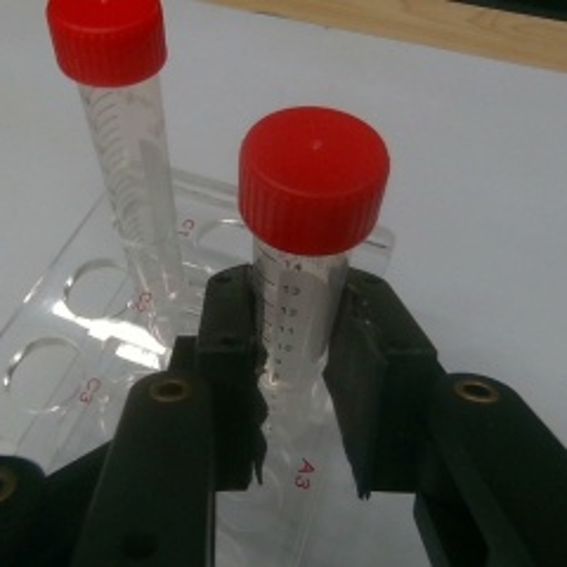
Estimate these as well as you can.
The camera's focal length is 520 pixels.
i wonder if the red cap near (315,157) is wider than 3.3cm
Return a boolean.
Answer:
false
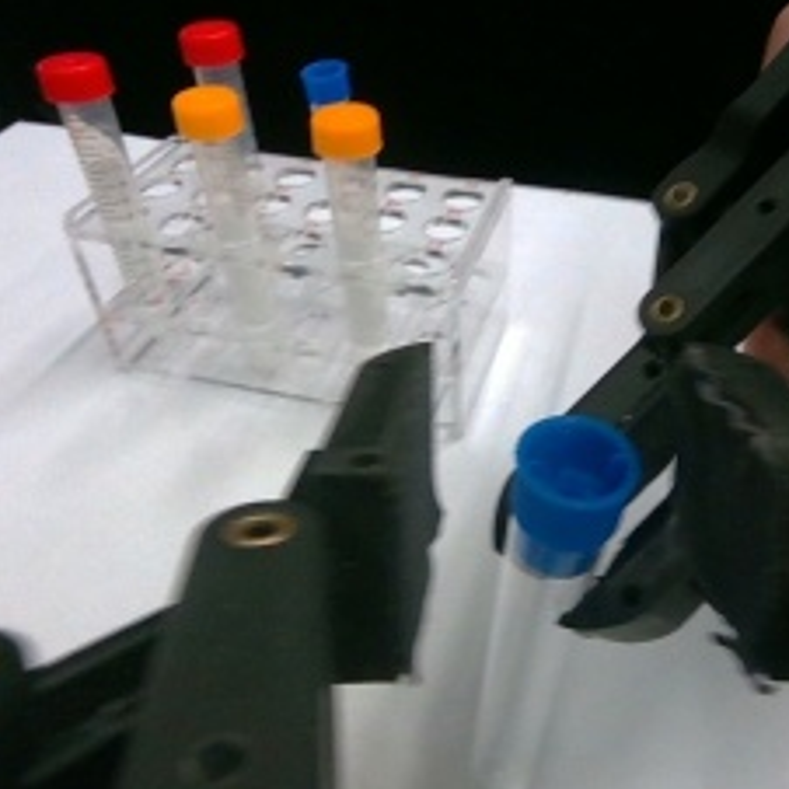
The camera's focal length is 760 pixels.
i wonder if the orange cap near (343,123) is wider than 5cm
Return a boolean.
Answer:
false
